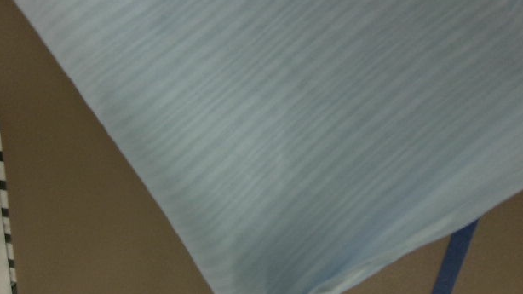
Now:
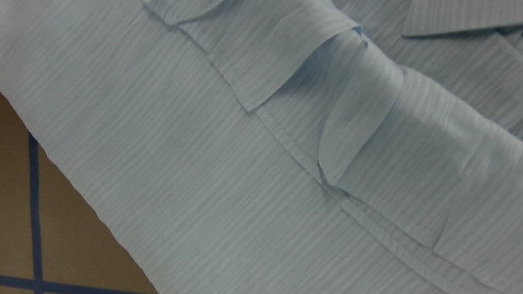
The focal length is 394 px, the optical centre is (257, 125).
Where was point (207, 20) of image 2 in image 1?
out of view
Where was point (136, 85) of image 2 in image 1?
out of view
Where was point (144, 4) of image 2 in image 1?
out of view
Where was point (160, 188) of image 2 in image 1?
out of view
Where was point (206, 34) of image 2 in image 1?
out of view
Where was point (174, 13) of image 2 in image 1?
out of view
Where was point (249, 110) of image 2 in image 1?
out of view
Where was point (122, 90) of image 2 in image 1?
out of view
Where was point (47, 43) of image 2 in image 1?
out of view
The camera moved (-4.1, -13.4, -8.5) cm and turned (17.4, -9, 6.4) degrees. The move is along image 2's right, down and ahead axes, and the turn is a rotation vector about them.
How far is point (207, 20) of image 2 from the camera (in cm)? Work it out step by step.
Same point in image 1: out of view, so can't triangulate
Estimated depth ≈ 29.3 cm
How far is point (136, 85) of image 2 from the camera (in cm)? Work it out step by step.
Same point in image 1: out of view, so can't triangulate
Estimated depth ≈ 31.3 cm
